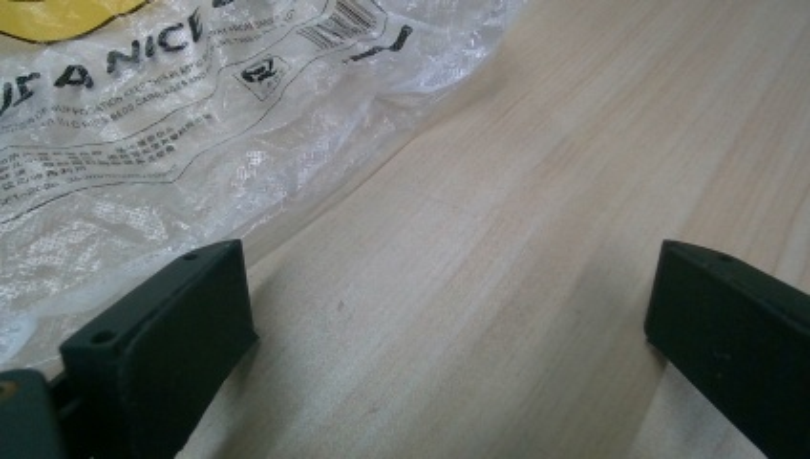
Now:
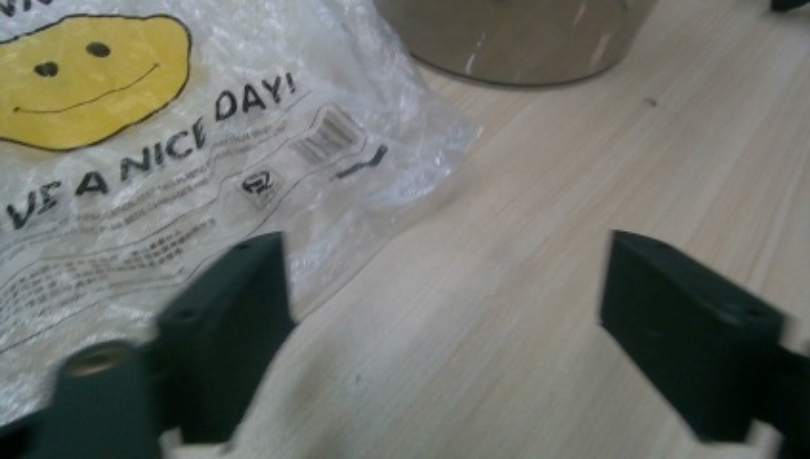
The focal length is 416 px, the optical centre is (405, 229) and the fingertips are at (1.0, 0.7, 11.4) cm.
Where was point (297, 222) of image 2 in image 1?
[303, 110]
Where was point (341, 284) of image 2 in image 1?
[358, 181]
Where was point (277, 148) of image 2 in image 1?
[283, 36]
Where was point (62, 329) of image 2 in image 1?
[30, 220]
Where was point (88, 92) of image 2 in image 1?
out of view
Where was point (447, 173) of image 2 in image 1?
[484, 55]
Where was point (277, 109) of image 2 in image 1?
out of view
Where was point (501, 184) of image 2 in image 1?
[544, 67]
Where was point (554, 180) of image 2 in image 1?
[597, 63]
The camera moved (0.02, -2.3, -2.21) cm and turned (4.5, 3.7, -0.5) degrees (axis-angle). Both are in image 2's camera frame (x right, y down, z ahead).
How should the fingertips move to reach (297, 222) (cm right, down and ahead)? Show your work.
Same point in image 1: (303, 110)
Lens distortion: small
Corrected for the turn = (303, 110) rotated by (-4.5, -3.7, 0.5) degrees = (277, 142)
Disparity in y = 142 − 222 = -80 px
Pixels from centre = 142 − 229 = -87 px
Depth = (focal length × move down − pixels from centre × move ahead) ÷ disparity = (416 × (-2.3) − (-87) × (-2.21)) ÷ (-80) = (-956.8 − 192.27) ÷ (-80) = -1149.07 ÷ (-80) = 14.4 cm
Right of the camera = (x − centre x) × depth ÷ focal length = (297 − 405) × 14.4 ÷ 416 = -3.7 cm
Down from the camera = (y − centre y) × depth ÷ focal length = (222 − 229) × 14.4 ÷ 416 = -0.2 cm
Offset = (right, down, depth) − fingertips = (-3.7, -0.2, 14.4) − (1.0, 0.7, 11.4) = (-4.7, -0.9, 3.0) cm
Between the fingers? no
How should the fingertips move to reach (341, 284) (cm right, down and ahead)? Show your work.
Same point in image 1: (358, 181)
Lens distortion: small
Corrected for the turn = (358, 181) rotated by (-4.5, -3.7, 0.5) degrees = (331, 213)
Disparity in y = 213 − 284 = -71 px
Pixels from centre = 213 − 229 = -16 px
Depth = (focal length × move down − pixels from centre × move ahead) ÷ disparity = (416 × (-2.3) − (-16) × (-2.21)) ÷ (-71) = (-956.8 − 35.36) ÷ (-71) = -992.16 ÷ (-71) = 14.0 cm
Right of the camera = (x − centre x) × depth ÷ focal length = (341 − 405) × 14.0 ÷ 416 = -2.2 cm
Down from the camera = (y − centre y) × depth ÷ focal length = (284 − 229) × 14.0 ÷ 416 = 1.9 cm
Offset = (right, down, depth) − fingertips = (-2.2, 1.9, 14.0) − (1.0, 0.7, 11.4) = (-3.2, 1.2, 2.6) cm
Between the fingers? no
